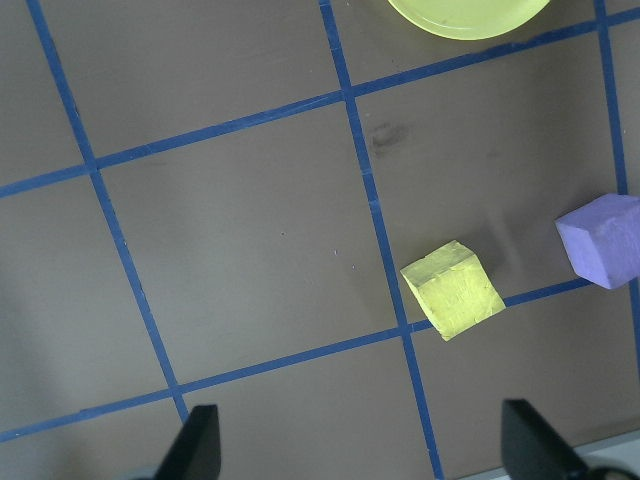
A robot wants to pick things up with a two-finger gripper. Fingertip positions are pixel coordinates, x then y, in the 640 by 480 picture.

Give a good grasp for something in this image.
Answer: [[412, 308], [487, 264]]

